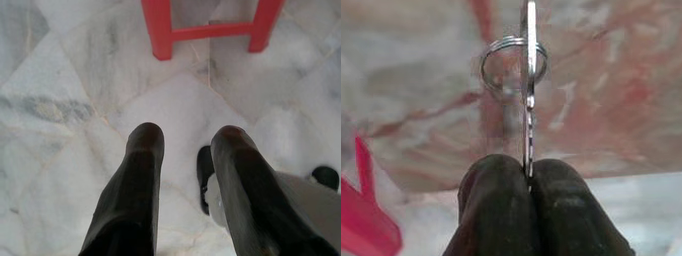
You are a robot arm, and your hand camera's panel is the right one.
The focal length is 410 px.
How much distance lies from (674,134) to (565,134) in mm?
118

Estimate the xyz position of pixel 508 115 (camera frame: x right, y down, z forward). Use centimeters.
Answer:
(-0.4, -1.1, 37.9)

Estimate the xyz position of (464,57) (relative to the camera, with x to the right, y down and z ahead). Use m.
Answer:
(-0.036, -0.054, 0.308)

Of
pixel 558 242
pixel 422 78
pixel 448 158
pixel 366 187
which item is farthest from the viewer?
pixel 366 187

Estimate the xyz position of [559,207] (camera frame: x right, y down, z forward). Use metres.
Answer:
(0.008, 0.014, 0.070)

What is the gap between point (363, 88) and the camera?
33.3cm

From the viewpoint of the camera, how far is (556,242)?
0.063 metres

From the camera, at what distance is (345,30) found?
0.917ft

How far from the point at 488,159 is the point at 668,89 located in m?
0.309

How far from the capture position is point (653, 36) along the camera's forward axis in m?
0.303

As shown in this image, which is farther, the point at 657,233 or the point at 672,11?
the point at 657,233

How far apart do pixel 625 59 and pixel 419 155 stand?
0.236 meters

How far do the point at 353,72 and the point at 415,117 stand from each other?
0.076 meters

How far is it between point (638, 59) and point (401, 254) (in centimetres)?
58.2

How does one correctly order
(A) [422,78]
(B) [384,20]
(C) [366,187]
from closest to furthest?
(B) [384,20] → (A) [422,78] → (C) [366,187]

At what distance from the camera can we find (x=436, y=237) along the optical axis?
2.430 feet

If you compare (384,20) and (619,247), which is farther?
(384,20)

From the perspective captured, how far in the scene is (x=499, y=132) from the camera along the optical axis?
0.402 meters

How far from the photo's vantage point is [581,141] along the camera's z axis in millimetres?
428

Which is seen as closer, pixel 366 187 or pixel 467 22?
pixel 467 22

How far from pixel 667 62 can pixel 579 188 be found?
285 millimetres

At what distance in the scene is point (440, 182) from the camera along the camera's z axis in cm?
49.4

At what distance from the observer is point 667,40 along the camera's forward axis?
1.014 feet
